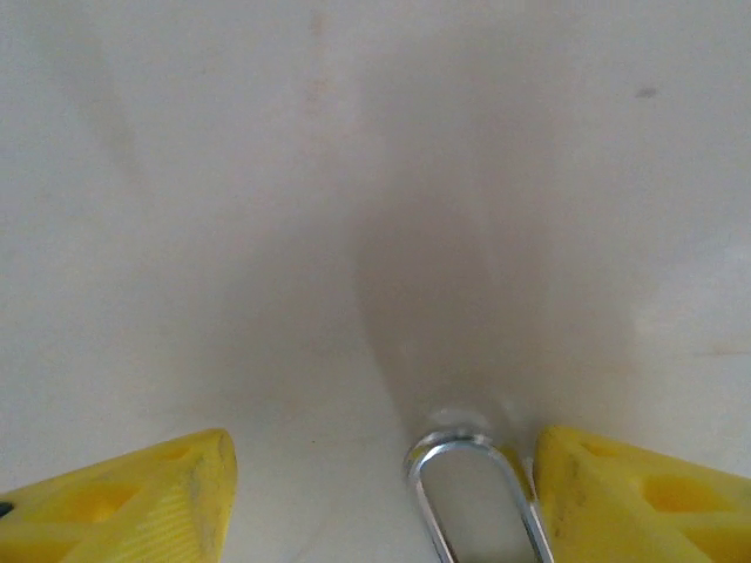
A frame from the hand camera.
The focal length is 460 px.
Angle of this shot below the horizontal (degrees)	69
